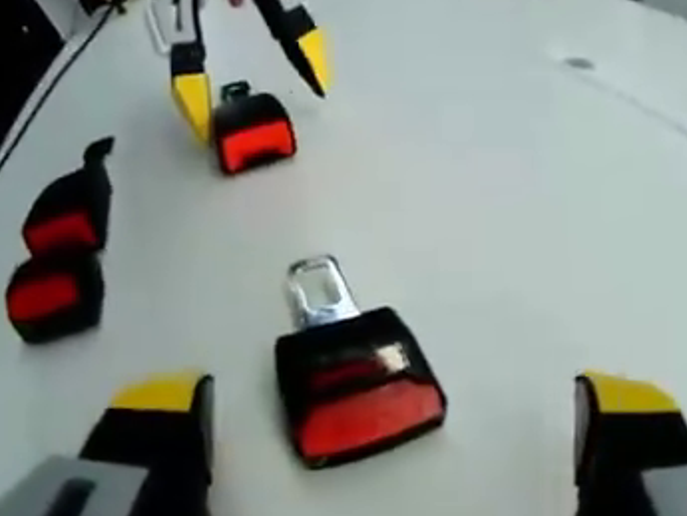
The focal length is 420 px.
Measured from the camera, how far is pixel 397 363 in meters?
0.129

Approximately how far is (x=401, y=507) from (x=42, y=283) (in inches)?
6.87

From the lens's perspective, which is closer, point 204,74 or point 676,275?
point 676,275

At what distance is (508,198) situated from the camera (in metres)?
0.214

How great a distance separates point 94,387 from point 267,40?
455mm

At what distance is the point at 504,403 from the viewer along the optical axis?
13.7cm

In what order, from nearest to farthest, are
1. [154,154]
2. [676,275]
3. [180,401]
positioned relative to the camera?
1. [180,401]
2. [676,275]
3. [154,154]

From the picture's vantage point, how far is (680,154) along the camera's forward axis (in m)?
0.226

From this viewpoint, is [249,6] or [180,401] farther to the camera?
[249,6]

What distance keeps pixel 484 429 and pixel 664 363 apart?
82 mm

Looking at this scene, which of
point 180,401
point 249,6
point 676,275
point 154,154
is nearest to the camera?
point 180,401

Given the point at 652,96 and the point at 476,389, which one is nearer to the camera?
the point at 476,389

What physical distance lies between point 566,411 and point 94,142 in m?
0.380

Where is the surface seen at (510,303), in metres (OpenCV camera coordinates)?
(0.070, 0.021, 0.167)

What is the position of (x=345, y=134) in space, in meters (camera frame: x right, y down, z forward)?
(0.001, -0.084, 0.277)

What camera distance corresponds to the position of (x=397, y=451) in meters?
0.130

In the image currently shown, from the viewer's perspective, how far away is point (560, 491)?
11.0 centimetres

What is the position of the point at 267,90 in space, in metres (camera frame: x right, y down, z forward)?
(-0.069, -0.146, 0.347)

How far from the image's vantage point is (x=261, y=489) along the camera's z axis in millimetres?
125

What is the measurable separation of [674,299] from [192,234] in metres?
0.247

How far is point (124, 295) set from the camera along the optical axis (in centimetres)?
19.1

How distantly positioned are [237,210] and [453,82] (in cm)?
21.9

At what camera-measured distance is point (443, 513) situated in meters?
0.113
